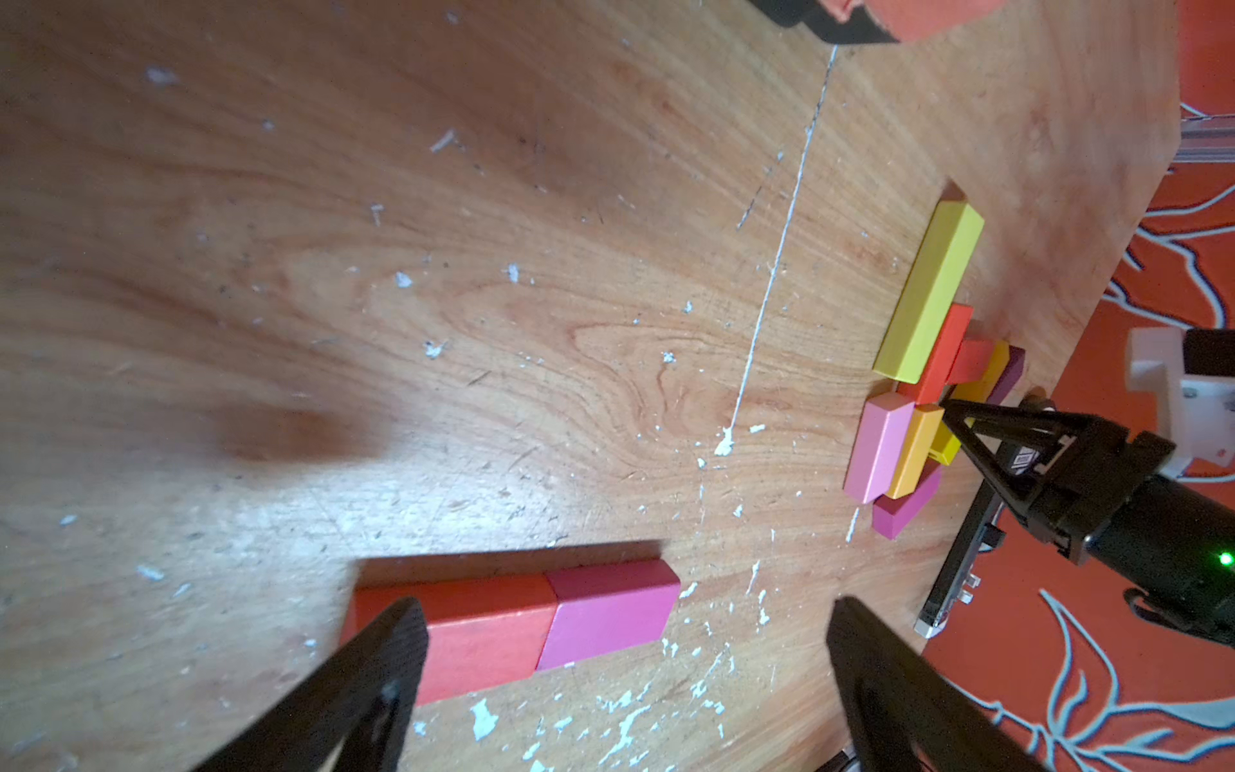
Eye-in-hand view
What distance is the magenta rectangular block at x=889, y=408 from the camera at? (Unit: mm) Approx. 244mm.
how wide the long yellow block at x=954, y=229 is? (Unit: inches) Approx. 1.1in.
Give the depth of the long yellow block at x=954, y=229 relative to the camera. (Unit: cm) Approx. 21.9cm.
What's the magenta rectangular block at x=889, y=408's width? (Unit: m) Approx. 0.028m.
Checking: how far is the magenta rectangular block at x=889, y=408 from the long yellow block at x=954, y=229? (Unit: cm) Approx. 9.2cm.
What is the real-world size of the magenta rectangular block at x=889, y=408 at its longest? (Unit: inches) Approx. 2.6in.
